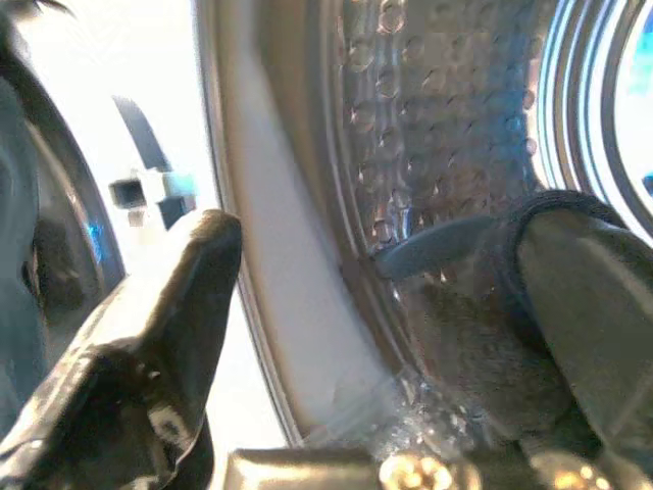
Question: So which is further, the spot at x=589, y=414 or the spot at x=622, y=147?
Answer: spot at x=622, y=147

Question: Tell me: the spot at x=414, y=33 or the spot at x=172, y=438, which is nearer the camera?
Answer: spot at x=172, y=438

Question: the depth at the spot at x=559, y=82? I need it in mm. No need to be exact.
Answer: 472

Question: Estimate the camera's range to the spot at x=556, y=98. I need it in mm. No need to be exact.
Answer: 476

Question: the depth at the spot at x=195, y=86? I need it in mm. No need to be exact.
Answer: 211

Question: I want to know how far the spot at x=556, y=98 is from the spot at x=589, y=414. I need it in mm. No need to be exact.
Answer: 498

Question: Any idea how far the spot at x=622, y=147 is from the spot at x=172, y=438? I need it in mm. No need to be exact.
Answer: 580

